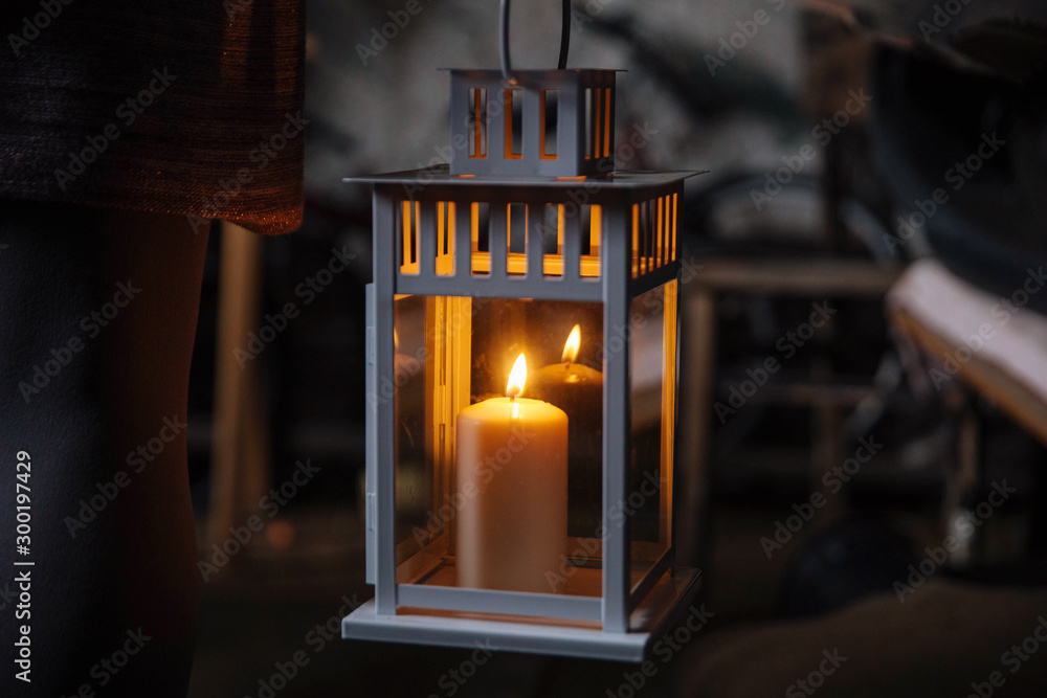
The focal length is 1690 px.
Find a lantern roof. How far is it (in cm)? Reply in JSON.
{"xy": [536, 180], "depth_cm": 78.2}
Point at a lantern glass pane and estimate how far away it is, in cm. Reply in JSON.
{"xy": [651, 426], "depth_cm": 85.9}
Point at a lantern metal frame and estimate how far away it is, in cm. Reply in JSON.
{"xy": [522, 279], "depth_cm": 80.1}
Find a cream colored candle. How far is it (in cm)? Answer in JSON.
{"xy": [512, 490], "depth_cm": 83.4}
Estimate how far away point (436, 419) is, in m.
0.867
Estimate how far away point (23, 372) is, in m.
0.850
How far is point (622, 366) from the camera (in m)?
0.791
